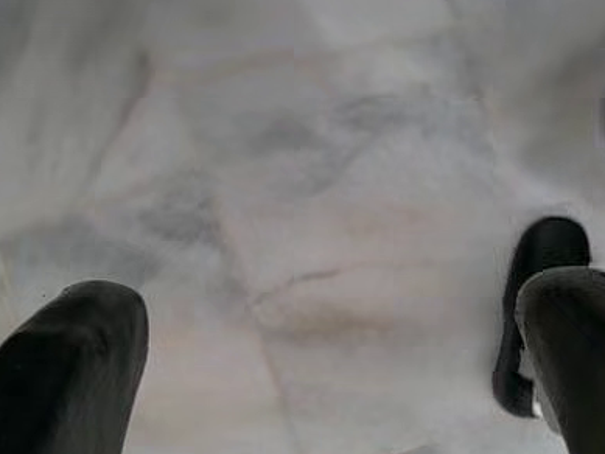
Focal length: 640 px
From the camera, how far is the spot at pixel column 90, row 373? about 74 mm
From the camera, how far is the spot at pixel column 139, row 140? about 681 mm
From the camera, how far is the spot at pixel column 190, row 398? about 675 mm
From the camera, how far is the spot at pixel column 394, row 179? about 639 mm
From the camera, how far is the spot at pixel column 311, row 257? about 647 mm
From the camera, how far is the spot at pixel column 296, row 223? about 654 mm
Find the distance between the spot at pixel column 296, row 223 and the spot at pixel column 139, row 140. about 191 mm
